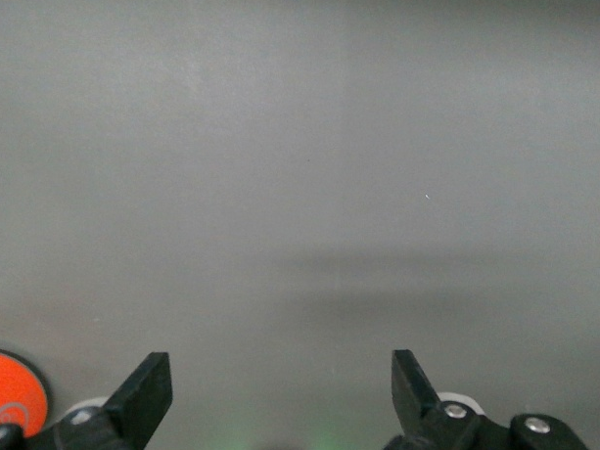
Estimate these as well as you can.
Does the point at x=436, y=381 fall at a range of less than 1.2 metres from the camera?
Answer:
Yes
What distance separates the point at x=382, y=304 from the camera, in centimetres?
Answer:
The depth is 61.1 centimetres.
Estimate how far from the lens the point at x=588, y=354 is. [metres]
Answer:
Somewhere near 0.651 metres.
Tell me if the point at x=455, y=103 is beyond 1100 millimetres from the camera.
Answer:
No
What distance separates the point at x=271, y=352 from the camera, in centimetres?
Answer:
61.7 centimetres.
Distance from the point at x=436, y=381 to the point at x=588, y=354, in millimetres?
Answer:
approx 278 millimetres
